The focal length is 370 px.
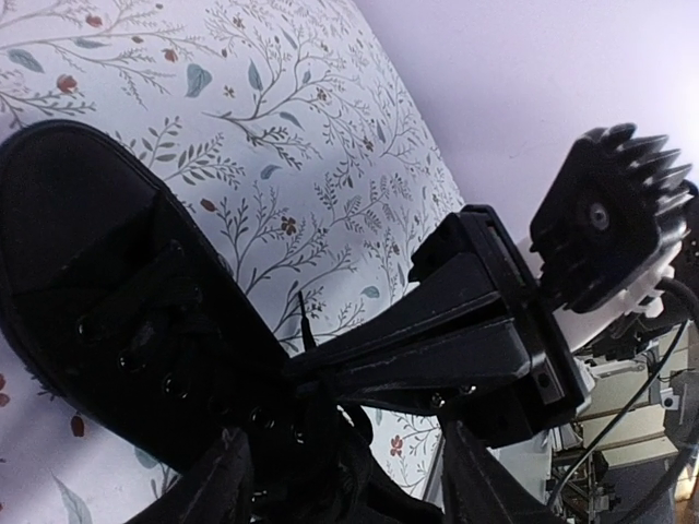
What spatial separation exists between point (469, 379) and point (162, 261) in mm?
110

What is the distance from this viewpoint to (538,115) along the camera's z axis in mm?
550

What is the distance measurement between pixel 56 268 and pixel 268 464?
0.094 meters

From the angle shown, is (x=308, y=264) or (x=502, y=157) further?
(x=502, y=157)

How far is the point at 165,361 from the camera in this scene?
0.341 ft

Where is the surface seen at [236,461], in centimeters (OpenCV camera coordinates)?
(-2.5, 4.7, 7.4)

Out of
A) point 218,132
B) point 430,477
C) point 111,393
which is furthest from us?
point 430,477

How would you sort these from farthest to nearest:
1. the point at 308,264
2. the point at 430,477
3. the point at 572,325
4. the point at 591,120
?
the point at 591,120
the point at 430,477
the point at 308,264
the point at 572,325

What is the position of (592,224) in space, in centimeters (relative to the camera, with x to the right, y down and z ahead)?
(6.5, -0.9, 8.3)

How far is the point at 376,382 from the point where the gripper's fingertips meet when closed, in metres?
0.025

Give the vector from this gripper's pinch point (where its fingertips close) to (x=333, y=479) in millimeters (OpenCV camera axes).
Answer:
(-5, 26, 20)

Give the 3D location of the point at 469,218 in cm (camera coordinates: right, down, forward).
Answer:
(5.1, -1.6, 14.8)

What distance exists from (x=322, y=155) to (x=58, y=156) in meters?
0.227

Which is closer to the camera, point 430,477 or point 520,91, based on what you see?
point 430,477

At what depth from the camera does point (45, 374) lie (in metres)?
0.085

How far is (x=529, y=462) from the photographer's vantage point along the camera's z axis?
558 mm

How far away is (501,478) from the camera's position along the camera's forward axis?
0.209ft

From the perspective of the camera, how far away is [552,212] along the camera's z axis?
9.9 cm

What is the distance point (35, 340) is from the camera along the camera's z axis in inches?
3.14

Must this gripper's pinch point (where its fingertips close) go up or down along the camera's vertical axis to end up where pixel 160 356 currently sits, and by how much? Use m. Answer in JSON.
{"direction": "up", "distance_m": 0.021}

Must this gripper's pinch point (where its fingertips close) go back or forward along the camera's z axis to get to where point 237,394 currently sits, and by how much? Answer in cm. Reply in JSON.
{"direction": "forward", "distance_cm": 2.3}

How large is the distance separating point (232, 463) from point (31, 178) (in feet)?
0.322

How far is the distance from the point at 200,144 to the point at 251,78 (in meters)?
0.090

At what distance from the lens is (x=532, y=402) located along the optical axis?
5.10 inches

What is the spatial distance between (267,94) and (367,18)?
42.7 cm

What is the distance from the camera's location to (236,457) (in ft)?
0.245
